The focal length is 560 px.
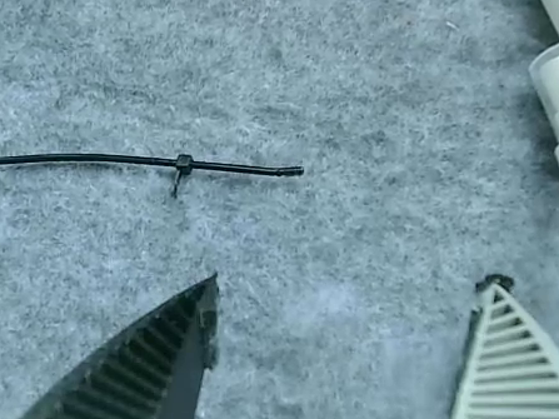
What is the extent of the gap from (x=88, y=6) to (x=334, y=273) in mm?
116

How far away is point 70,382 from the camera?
0.094 meters

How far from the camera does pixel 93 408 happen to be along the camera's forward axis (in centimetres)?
9.0

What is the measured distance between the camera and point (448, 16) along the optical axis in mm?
171

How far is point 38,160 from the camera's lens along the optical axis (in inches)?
6.51

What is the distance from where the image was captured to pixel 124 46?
6.92 inches

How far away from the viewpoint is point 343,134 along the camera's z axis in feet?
0.537

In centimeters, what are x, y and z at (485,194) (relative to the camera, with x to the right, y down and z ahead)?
(5.5, -0.4, 15.7)

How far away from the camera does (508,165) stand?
0.159 metres

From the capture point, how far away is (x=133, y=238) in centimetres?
16.0

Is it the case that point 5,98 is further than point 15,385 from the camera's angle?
Yes

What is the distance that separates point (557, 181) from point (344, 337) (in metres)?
0.070

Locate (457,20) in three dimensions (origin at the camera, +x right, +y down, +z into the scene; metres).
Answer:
(0.051, -0.055, 0.171)

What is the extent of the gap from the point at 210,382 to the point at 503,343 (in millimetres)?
74

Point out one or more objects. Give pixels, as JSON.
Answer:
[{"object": "black tie", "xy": [185, 163]}]

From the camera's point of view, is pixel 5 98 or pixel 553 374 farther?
pixel 5 98

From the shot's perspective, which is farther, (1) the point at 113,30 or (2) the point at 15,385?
(1) the point at 113,30

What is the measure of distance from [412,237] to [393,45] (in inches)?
2.26
